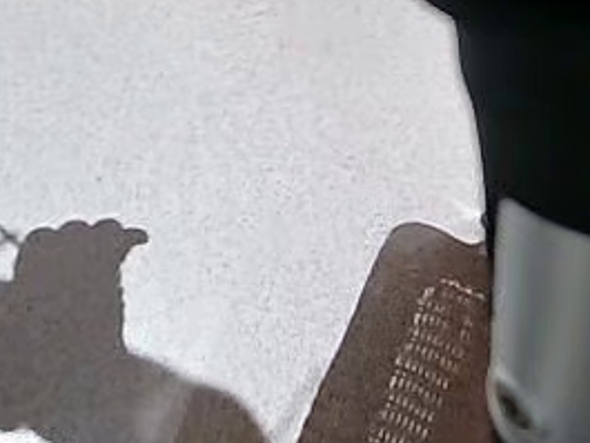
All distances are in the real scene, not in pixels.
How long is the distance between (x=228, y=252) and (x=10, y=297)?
173 millimetres

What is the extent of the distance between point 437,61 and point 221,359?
36.1 centimetres

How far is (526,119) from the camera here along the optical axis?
7.0 cm

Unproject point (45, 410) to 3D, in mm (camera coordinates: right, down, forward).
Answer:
(-174, 133, 480)

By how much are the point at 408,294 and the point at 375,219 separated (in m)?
0.067

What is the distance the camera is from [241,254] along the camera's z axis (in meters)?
0.565

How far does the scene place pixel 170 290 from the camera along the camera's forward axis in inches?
21.04

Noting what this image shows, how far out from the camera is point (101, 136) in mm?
540

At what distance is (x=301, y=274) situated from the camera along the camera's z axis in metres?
0.582

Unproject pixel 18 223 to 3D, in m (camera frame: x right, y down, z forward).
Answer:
(-0.206, 0.003, 0.498)

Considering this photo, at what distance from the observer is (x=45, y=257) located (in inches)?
19.71

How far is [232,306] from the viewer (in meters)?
0.552

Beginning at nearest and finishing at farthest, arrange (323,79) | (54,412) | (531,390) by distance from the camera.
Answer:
(531,390) → (54,412) → (323,79)

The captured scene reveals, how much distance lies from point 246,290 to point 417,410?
164 millimetres

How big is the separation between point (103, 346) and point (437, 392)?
271 mm

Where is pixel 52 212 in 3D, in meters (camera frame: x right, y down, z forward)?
(-0.184, -0.005, 0.510)

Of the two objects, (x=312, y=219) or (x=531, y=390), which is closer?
(x=531, y=390)

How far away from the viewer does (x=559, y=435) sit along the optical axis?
0.096 metres

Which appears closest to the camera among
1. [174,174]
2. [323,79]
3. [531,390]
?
[531,390]

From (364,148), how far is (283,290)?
0.506 feet

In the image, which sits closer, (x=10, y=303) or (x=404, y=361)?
(x=10, y=303)

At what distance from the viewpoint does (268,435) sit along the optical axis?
1.770ft

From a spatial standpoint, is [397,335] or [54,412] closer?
[54,412]
